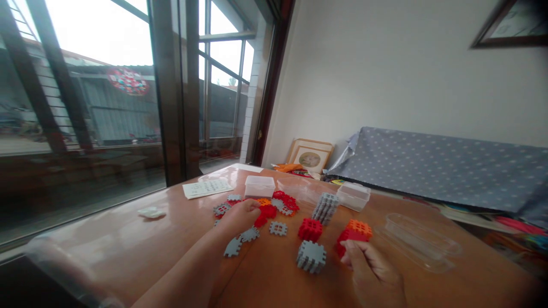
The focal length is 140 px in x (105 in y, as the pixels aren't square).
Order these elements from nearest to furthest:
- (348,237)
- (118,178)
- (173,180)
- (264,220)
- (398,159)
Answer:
(348,237), (264,220), (173,180), (398,159), (118,178)

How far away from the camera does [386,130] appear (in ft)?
3.945

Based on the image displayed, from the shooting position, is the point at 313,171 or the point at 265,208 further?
the point at 313,171

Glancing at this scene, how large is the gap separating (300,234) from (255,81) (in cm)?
167.0

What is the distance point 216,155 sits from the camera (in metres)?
2.016

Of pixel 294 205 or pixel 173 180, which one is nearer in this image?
pixel 294 205

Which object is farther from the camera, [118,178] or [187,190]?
[118,178]

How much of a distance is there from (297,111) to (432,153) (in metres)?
1.361

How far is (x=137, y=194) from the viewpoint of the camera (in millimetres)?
1766

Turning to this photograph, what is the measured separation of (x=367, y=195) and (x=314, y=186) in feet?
0.788

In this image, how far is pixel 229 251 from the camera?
326 mm

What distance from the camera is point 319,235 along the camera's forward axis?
1.242 ft

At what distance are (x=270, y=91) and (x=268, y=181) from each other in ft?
4.147

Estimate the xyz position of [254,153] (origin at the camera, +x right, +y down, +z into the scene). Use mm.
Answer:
(-252, -73, 1646)

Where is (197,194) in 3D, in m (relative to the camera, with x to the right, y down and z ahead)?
(-0.319, 0.196, 0.558)

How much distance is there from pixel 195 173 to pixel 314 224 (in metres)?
0.852

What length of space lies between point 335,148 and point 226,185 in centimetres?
141.7

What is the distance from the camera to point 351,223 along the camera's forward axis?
42.2 centimetres

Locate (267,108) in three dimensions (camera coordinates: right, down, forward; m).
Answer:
(-0.080, -0.682, 1.421)

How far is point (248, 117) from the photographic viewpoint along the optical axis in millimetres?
1571

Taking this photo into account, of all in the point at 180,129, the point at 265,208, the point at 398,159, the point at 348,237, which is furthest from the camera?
the point at 398,159

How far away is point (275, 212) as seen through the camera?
1.615ft

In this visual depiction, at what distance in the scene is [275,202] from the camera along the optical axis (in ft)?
1.788
